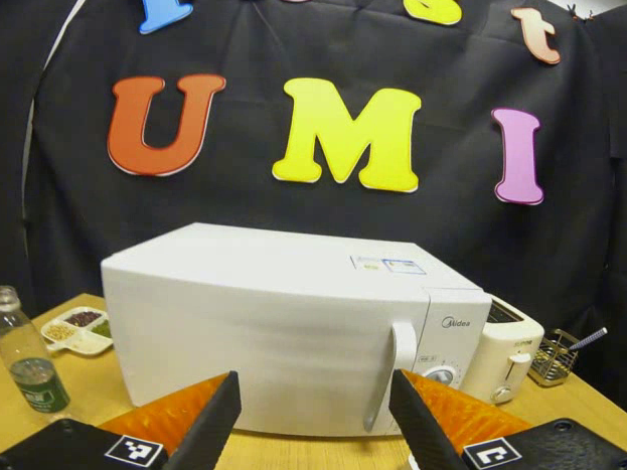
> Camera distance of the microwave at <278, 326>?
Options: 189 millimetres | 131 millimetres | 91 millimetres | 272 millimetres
272 millimetres
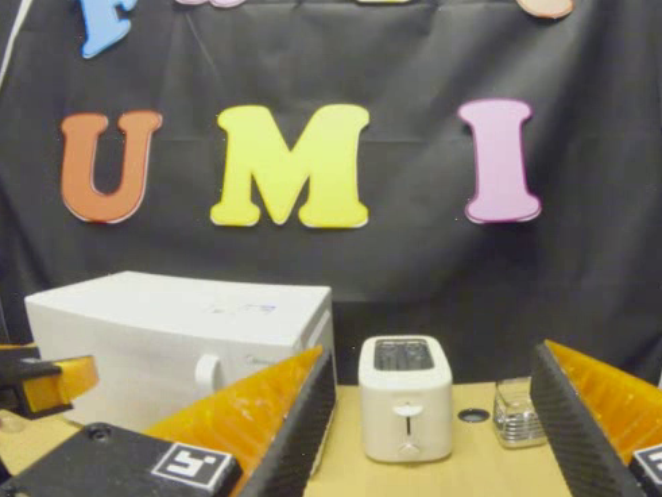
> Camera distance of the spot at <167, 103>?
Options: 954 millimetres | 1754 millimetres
954 millimetres
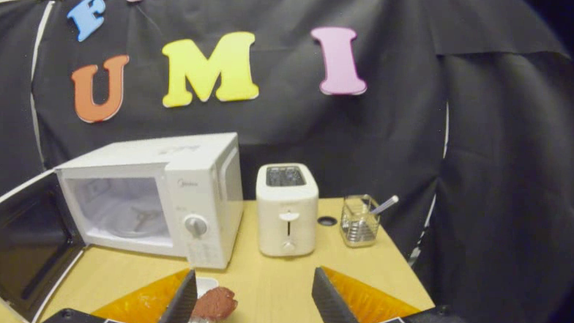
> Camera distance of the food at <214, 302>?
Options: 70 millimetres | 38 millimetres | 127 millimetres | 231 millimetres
231 millimetres
